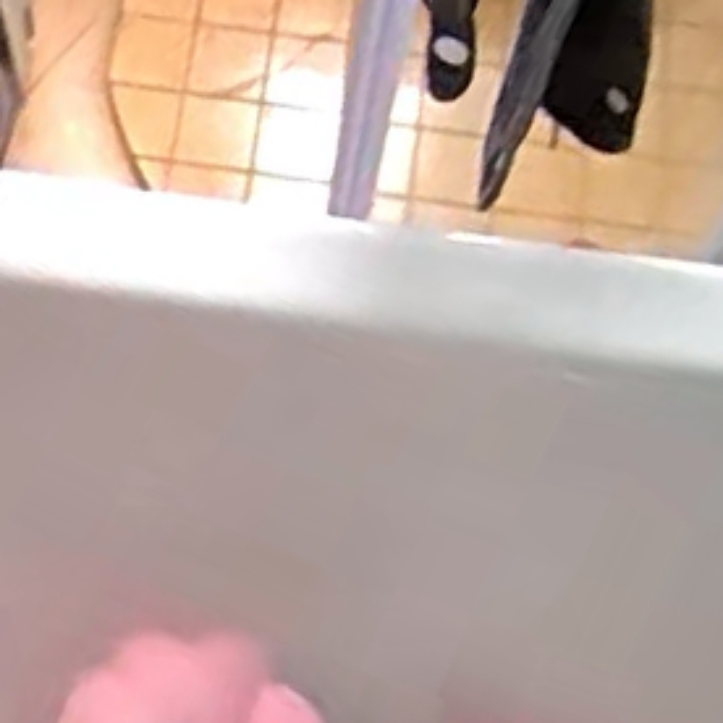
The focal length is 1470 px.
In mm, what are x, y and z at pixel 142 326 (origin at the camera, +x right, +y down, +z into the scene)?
(-63, -10, 421)

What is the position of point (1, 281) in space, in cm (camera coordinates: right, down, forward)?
(-10.4, -2.3, 41.6)

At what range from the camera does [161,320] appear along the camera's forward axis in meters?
0.421

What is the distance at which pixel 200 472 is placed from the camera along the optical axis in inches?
17.21

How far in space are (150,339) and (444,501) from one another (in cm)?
9.9

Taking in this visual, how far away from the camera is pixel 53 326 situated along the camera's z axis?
0.420 meters

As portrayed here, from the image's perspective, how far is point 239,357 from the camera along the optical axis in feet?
1.397

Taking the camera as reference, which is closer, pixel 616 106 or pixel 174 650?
pixel 174 650

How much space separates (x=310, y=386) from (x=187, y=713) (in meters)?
0.102

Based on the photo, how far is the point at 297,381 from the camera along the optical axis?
16.87 inches

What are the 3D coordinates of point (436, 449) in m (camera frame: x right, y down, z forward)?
(0.021, 0.025, 0.438)

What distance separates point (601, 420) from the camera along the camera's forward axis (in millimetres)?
436

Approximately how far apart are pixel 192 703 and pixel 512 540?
10.6 cm

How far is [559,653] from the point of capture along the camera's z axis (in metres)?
0.459

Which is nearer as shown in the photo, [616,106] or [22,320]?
[22,320]

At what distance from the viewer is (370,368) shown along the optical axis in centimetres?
42.7

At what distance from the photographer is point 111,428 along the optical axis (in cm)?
43.1

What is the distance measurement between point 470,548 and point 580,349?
0.228ft

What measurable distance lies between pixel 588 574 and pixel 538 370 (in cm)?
6.8

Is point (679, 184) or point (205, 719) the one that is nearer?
point (205, 719)

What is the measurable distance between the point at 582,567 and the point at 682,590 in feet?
0.104
